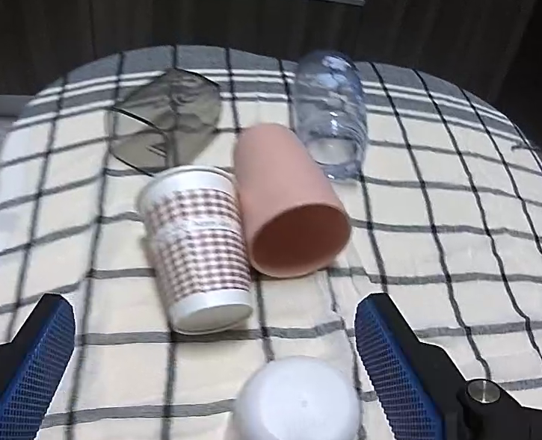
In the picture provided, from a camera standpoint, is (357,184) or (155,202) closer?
(155,202)

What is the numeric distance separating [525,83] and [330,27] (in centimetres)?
48.2

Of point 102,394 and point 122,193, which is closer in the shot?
point 102,394

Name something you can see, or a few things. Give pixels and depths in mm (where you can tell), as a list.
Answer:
- pink cup (288, 208): 286 mm
- checked cloth (445, 242): 382 mm
- checked paper cup (198, 246): 272 mm
- white cup (293, 423): 199 mm
- smoky glass (166, 120)
- clear plastic bottle (330, 111)

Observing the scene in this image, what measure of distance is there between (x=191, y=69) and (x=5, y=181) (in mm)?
251

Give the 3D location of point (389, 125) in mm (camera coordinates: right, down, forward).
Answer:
(130, -99, 478)

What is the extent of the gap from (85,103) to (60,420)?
32.0 cm

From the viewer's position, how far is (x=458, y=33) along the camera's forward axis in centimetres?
95.4

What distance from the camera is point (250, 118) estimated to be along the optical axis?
454 mm

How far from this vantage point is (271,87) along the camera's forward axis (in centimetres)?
49.6

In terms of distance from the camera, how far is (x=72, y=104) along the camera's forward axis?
43.1 cm

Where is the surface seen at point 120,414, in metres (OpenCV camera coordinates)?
(-0.086, 0.119, 0.248)

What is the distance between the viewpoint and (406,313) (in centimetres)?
33.0

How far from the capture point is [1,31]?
2.888 ft

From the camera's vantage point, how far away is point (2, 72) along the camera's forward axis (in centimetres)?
97.1

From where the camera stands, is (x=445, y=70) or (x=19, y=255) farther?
(x=445, y=70)

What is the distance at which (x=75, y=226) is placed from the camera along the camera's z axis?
1.090 feet

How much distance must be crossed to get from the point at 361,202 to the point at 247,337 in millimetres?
166
